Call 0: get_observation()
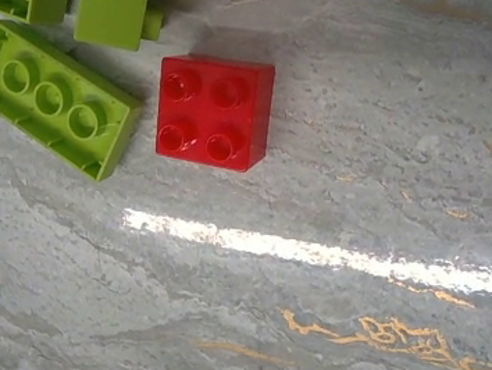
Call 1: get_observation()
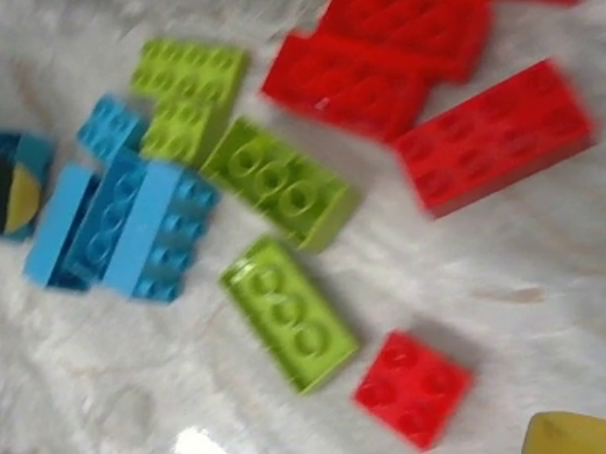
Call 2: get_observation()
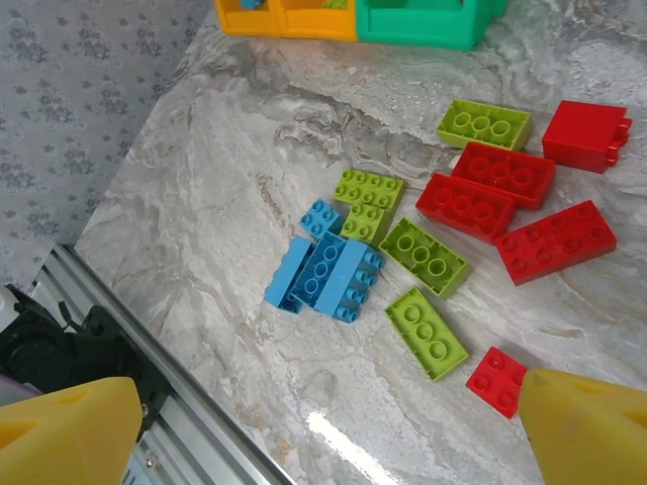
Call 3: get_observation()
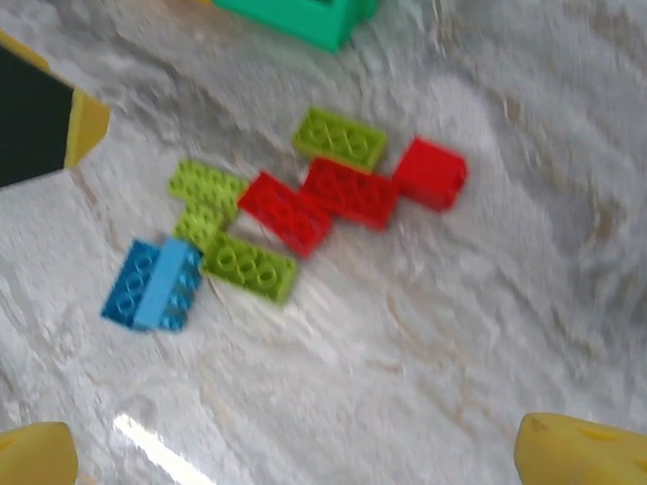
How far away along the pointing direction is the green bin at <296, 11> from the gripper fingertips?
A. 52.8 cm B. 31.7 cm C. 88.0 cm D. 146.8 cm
B

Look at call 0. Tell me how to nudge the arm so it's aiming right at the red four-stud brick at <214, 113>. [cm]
Left by 0.6 cm, up by 0.5 cm

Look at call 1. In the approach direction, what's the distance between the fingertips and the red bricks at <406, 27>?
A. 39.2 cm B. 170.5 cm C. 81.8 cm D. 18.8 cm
D

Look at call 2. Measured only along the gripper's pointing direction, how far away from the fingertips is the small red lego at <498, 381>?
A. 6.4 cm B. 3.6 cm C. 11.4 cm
C

